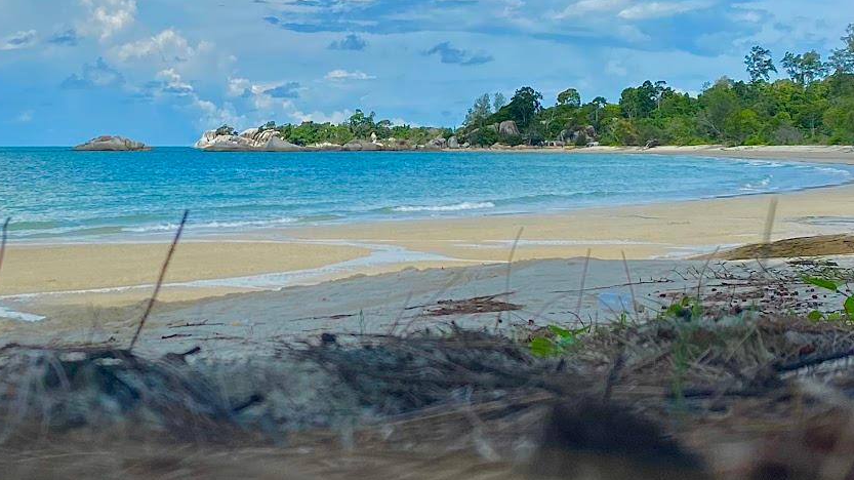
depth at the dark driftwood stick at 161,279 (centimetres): 41.9
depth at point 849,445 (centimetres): 29.1
